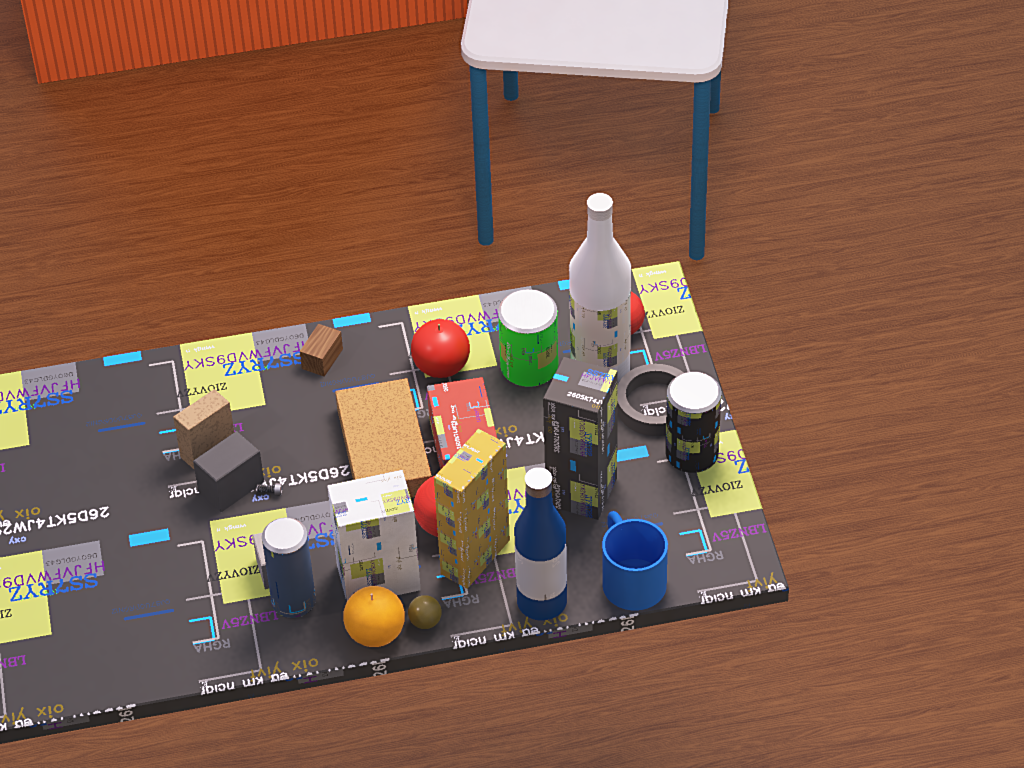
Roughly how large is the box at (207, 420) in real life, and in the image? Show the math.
Actual size ~ 8.3 cm
Edge pixels: (179, 446), (228, 402)
Size in pixels = sqrt((228 - 179)**2 + (446 - 402)**2) = 66 px
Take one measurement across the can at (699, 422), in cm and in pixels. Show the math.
Actual size ~ 6.4 cm
Edge pixels: (666, 421), (719, 423)
Size in pixels = sqrt((719 - 666)**2 + (423 - 421)**2) = 53 px
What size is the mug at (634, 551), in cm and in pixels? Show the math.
Actual size ~ 10.7 cm
Edge pixels: (633, 609), (635, 519)
Size in pixels = sqrt((635 - 633)**2 + (609 - 519)**2) = 90 px
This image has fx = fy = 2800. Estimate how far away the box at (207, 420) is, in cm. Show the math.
Distance = focal length * actual size / size in pixels = 2800 * 8.3 / 66 = 352.1 cm
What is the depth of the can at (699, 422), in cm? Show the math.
Distance = focal length * actual size / size in pixels = 2800 * 6.4 / 53 = 338.1 cm
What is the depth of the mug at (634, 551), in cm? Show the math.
Distance = focal length * actual size / size in pixels = 2800 * 10.7 / 90 = 332.9 cm
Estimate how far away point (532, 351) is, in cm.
351.1
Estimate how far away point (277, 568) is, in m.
3.262
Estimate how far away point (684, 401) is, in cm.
338.4
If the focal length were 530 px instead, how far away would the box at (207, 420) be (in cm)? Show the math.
Distance = focal length * actual size / size in pixels = 530 * 8.3 / 66 = 66.7 cm
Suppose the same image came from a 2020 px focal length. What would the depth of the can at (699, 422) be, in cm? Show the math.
Distance = focal length * actual size / size in pixels = 2020 * 6.4 / 53 = 243.9 cm
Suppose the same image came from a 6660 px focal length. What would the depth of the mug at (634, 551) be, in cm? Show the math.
Distance = focal length * actual size / size in pixels = 6660 * 10.7 / 90 = 791.8 cm
